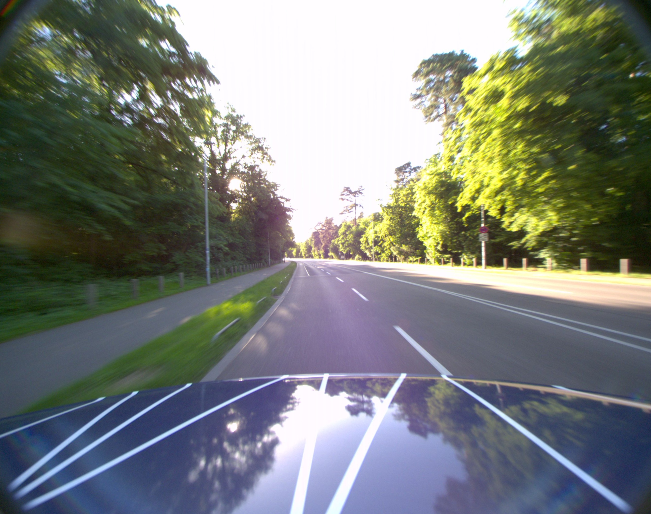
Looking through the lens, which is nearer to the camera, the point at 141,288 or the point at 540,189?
the point at 141,288

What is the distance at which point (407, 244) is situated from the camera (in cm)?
3856

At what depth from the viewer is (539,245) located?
1682 cm

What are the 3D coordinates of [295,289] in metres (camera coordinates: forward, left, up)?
(12.17, 1.68, -1.58)

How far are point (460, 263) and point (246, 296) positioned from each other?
2428 centimetres

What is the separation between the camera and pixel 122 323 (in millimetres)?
6189

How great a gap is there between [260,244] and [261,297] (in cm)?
3028

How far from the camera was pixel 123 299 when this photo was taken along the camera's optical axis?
8.90 m

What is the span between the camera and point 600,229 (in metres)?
13.1

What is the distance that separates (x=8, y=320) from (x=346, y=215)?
76541mm

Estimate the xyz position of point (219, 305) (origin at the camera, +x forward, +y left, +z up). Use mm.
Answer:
(8359, 3938, -1686)

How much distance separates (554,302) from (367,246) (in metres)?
46.5

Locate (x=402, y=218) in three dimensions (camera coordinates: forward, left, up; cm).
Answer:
(4105, -1361, 738)

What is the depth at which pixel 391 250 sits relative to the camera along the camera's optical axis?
46.4m

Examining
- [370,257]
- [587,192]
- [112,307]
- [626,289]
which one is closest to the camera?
[112,307]

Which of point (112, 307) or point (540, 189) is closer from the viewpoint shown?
point (112, 307)

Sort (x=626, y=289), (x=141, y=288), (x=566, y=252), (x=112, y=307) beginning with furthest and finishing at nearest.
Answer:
(x=566, y=252) > (x=141, y=288) > (x=626, y=289) > (x=112, y=307)

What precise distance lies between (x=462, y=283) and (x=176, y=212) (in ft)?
57.6

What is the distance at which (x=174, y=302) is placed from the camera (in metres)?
9.12

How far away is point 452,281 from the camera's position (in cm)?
1247

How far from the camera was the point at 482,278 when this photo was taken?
42.8 ft

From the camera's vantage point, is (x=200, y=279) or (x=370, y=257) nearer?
(x=200, y=279)

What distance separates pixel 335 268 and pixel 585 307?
2412 cm
